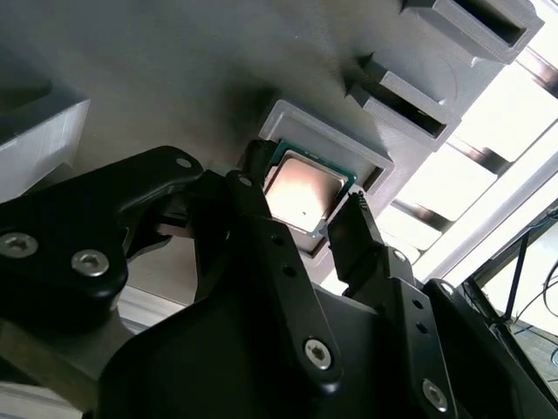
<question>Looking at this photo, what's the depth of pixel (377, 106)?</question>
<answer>12.1 cm</answer>
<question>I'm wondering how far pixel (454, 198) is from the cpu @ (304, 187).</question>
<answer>8.6 cm</answer>
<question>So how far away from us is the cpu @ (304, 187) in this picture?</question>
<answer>15.0 cm</answer>
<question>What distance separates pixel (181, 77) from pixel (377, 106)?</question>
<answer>7.8 cm</answer>
